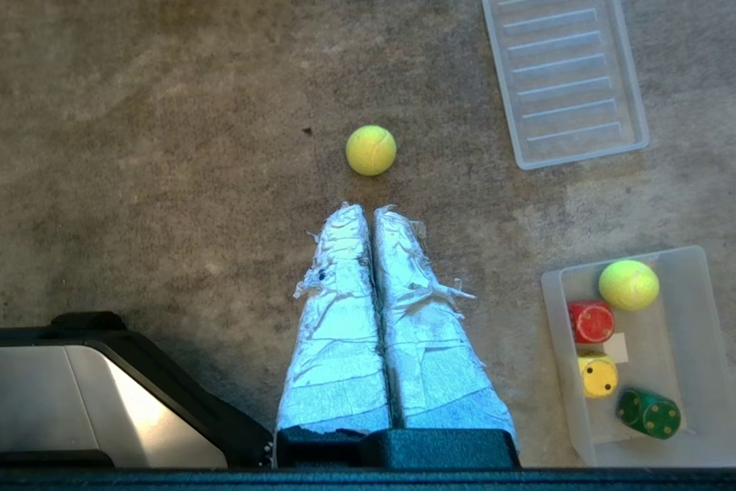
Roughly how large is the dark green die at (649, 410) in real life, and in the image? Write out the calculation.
True span ≈ 5.5 cm
Edges: (641, 432), (656, 393)
Apparent span = √((656 − 641)² + (432 − 393)²) = 42 px
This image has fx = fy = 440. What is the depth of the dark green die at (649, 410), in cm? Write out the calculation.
Distance = focal length × true span / apparent span = 440 × 5.5 / 42 = 57.6 cm
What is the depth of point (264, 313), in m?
0.64
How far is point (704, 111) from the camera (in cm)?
62.1
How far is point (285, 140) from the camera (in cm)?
63.9
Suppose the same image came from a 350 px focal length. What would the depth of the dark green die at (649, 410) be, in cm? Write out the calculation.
Distance = focal length × true span / apparent span = 350 × 5.5 / 42 = 45.8 cm
